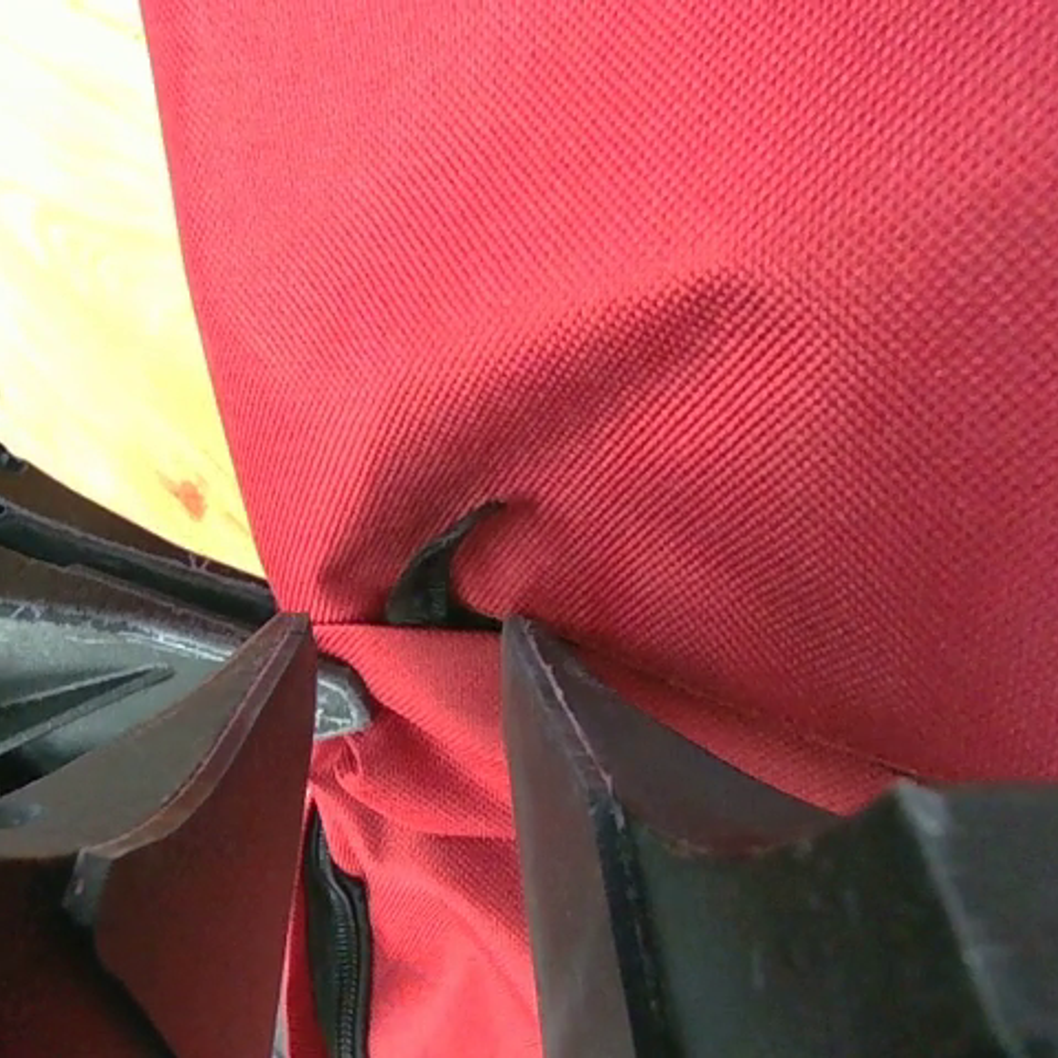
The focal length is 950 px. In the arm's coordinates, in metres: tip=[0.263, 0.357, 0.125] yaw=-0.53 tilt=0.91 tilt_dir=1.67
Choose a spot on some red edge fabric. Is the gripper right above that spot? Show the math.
Red edge fabric: at (840, 292)
Going straight down, the gripper lands at: (407, 626)
Gap right in the picture ≈ 0.067 m
Gap up in the picture ≈ 0.050 m
Picture right, in the arm's axes = (cos(yaw), sin(yaw)) = (cos(-0.53), sin(-0.53)) = (0.863, -0.506)
Picture up, in the arm's axes = (-sin(yaw), cos(yaw)) = (0.506, 0.863)
Move = gap right × picture right + gap up × picture up = 0.067 × (0.863, -0.506) + 0.050 × (0.506, 0.863) = (0.083, 0.009) m
Target = tip + move = (0.263, 0.357) + (0.083, 0.009) = (0.346, 0.366) m
Length of the move = √(0.083² + 0.009²) = 0.083 m
Lined up (within 0.02 m)? 0.083 ≥ 0.02, so no
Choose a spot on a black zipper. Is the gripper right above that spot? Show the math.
Black zipper: at (336, 891)
Going straight down, the gripper lands at: (407, 626)
Gap right in the picture ≈ -0.046 m
Gap up in the picture ≈ -0.080 m
Picture right, in the arm's axes = (cos(yaw), sin(yaw)) = (cos(-0.53), sin(-0.53)) = (0.863, -0.506)
Picture up, in the arm's axes = (-sin(yaw), cos(yaw)) = (0.506, 0.863)
Move = gap right × picture right + gap up × picture up = -0.046 × (0.863, -0.506) + (-0.080) × (0.506, 0.863) = (-0.080, -0.046) m
Target = tip + move = (0.263, 0.357) + (-0.080, -0.046) = (0.183, 0.311) m
Length of the move = √((-0.080)² + (-0.046)²) = 0.092 m
Lined up (within 0.02 m)? 0.092 ≥ 0.02, so no
